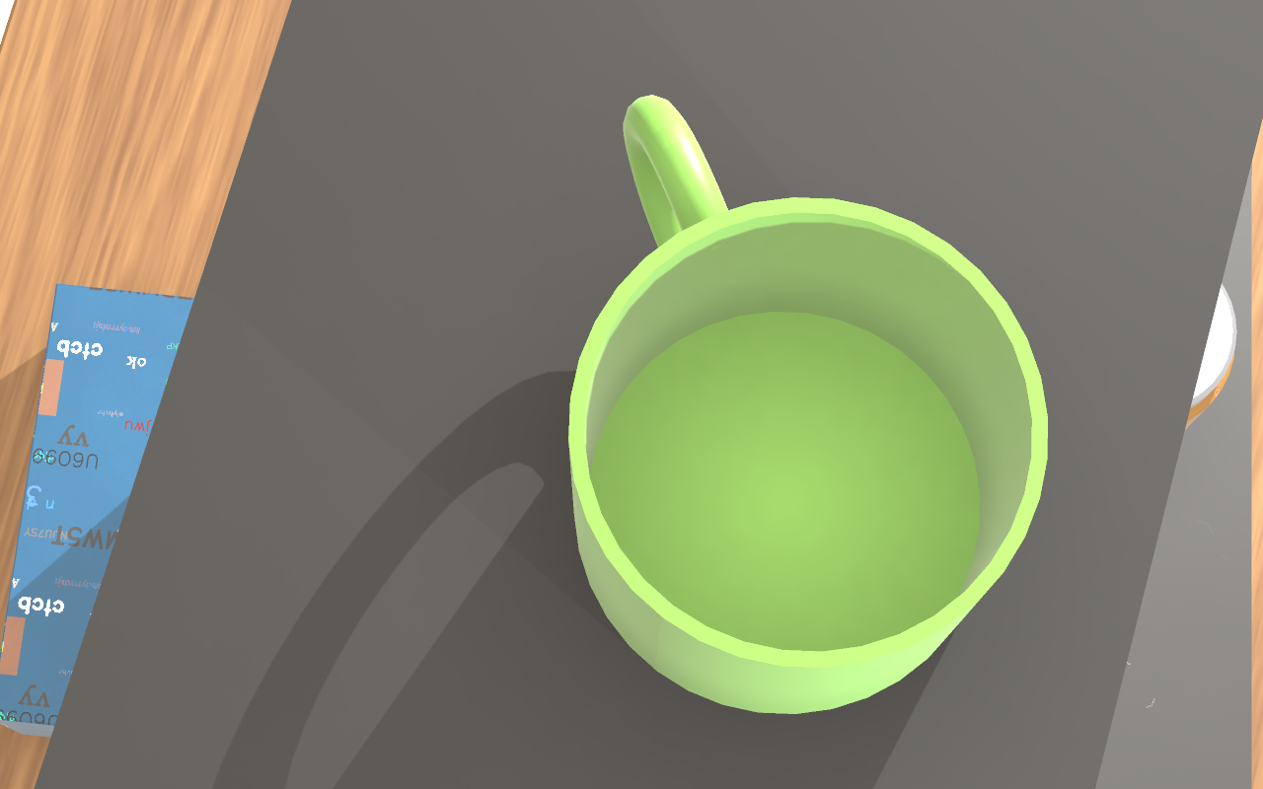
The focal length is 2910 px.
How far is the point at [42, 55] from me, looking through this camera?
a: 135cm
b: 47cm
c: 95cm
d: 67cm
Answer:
a
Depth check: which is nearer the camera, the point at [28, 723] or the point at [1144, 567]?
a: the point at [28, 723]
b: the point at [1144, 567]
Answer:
b
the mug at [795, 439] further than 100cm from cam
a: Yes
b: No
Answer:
b
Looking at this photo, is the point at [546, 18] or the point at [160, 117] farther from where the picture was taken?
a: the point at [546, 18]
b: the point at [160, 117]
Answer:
b
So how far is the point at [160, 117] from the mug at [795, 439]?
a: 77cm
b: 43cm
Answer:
a
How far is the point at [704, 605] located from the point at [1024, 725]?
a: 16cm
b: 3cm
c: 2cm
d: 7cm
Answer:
d
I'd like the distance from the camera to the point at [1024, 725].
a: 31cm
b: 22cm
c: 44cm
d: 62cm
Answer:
d
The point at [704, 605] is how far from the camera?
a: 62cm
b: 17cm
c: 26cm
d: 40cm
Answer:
a
